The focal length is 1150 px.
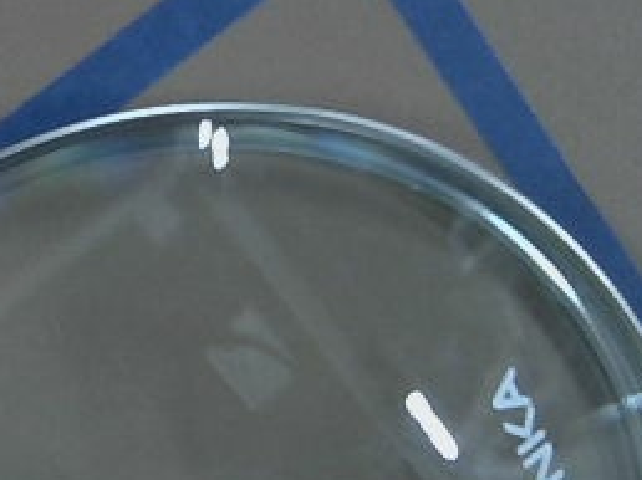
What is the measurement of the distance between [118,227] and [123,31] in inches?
1.28

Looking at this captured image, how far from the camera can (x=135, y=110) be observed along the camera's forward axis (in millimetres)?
188

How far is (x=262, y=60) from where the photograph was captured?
0.634 ft

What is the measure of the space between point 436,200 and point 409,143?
0.01 metres

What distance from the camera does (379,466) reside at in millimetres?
207

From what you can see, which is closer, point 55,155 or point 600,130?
point 55,155

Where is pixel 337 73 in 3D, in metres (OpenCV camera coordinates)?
(0.003, -0.028, 0.197)

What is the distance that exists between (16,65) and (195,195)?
1.43 inches

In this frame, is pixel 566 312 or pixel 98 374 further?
pixel 566 312

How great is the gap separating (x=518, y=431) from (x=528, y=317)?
0.02m

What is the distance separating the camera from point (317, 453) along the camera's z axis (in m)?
0.20

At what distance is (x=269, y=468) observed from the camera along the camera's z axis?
0.20 metres

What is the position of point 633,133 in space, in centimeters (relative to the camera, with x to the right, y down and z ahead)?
(5.6, -1.9, 21.4)

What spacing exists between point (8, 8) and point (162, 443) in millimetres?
78

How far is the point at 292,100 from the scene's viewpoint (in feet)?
0.64

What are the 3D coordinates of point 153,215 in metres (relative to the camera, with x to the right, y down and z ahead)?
(-0.028, -0.004, 0.191)

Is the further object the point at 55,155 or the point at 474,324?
the point at 474,324

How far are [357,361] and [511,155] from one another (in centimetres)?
4.5

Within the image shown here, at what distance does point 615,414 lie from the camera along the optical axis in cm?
21.9

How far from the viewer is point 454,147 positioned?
0.673 feet

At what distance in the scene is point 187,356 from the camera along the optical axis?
0.20 m
